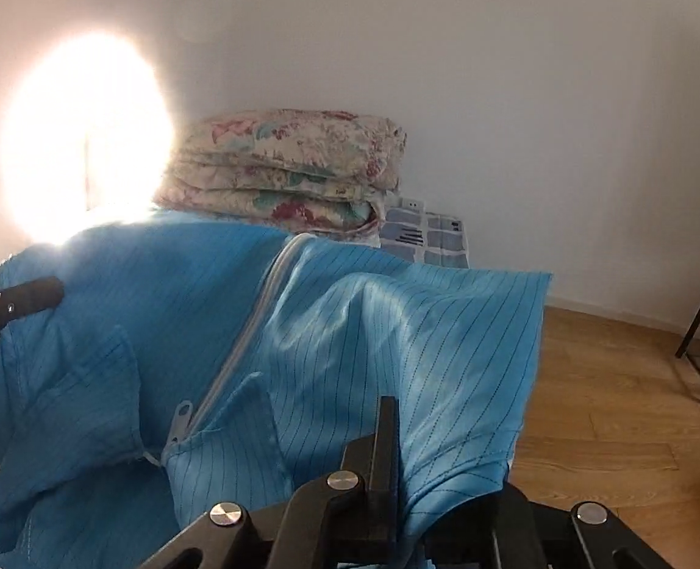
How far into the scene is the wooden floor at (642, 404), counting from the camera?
That's 94.4 centimeters.

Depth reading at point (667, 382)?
The depth is 103.3 centimeters.

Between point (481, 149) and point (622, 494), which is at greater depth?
That would be point (481, 149).

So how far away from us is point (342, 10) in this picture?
Estimated at 107.9 centimeters.

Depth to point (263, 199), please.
Roughly 98.6 centimeters from the viewpoint.

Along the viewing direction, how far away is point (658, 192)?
The depth is 108.6 centimeters.

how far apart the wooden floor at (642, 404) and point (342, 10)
About 173.6 centimeters.

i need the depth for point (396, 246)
The camera is 104.7 centimeters from point (396, 246).

